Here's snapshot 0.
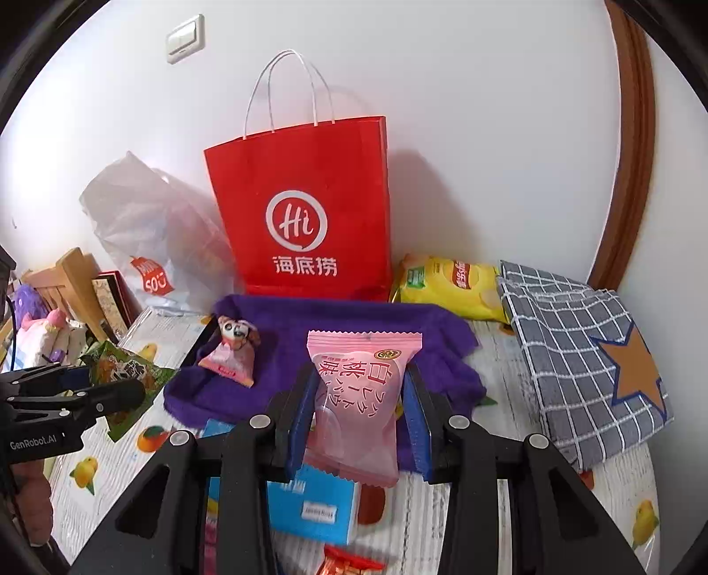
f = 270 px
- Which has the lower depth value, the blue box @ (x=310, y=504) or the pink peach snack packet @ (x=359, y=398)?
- the pink peach snack packet
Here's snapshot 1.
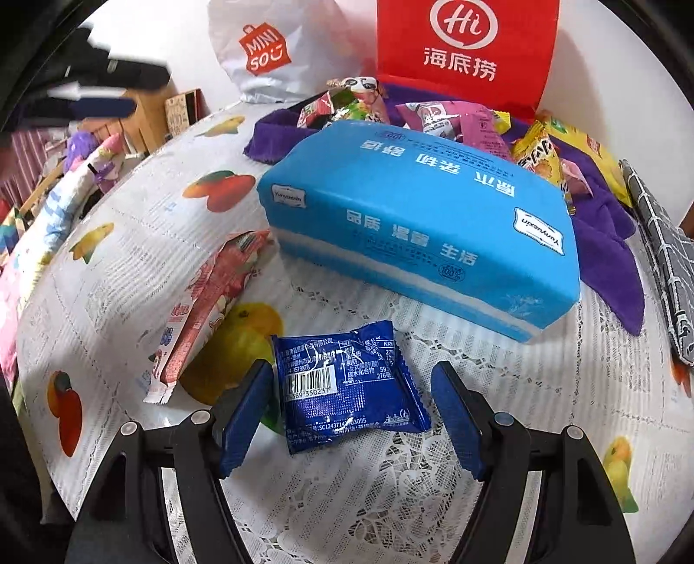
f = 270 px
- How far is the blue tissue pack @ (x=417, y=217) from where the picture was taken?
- 9.6 cm
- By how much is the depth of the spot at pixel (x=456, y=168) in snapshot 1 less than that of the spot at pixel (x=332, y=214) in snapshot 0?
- 20.1 cm
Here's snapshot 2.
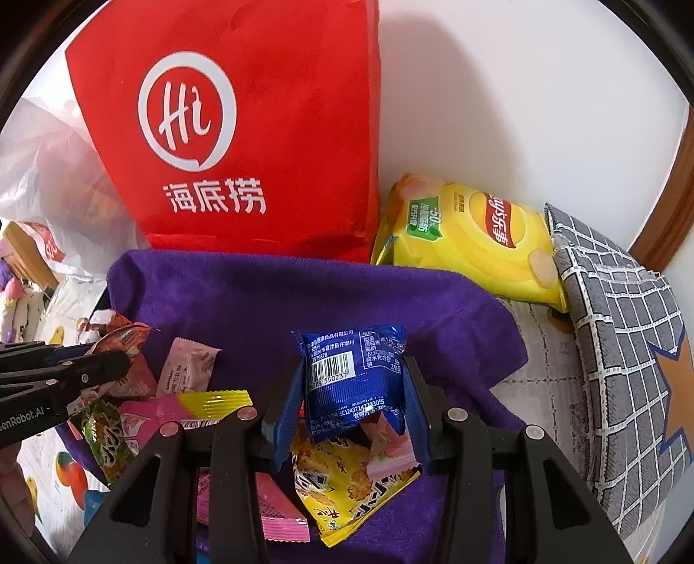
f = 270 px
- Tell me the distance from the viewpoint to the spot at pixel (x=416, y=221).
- 19.6 cm
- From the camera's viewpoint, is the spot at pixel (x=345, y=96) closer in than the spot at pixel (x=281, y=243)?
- yes
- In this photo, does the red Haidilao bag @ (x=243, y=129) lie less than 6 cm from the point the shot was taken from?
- no
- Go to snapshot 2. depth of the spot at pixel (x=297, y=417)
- 9.2 cm
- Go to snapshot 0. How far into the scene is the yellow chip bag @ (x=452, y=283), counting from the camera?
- 39.0 cm
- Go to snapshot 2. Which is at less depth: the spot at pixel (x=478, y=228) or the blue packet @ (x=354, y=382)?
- the blue packet @ (x=354, y=382)
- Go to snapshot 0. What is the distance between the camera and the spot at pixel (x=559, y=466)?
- 4.9 cm
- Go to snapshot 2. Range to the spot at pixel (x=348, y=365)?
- 10.6 cm
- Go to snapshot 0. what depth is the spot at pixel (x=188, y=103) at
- 31.0 cm
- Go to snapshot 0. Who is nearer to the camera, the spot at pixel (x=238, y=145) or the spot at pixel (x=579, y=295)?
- the spot at pixel (x=238, y=145)
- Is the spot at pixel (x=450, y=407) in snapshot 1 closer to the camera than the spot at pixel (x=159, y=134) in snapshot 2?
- yes
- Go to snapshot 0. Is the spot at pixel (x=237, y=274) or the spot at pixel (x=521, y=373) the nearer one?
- the spot at pixel (x=521, y=373)
